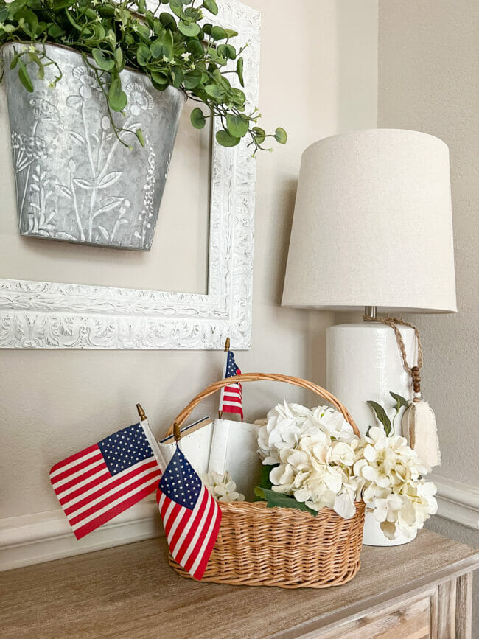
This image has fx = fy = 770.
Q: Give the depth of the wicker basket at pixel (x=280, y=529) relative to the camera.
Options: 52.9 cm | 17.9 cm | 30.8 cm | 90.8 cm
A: 90.8 cm
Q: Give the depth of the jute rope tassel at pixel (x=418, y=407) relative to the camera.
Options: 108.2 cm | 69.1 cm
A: 108.2 cm
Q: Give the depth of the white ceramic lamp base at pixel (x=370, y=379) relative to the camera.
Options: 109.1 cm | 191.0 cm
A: 109.1 cm
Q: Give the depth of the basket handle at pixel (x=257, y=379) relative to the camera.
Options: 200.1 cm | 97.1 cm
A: 97.1 cm
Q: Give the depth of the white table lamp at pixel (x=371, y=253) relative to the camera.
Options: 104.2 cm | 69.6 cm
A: 104.2 cm
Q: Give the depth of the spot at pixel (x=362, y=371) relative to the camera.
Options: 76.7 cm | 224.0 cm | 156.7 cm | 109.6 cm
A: 109.6 cm
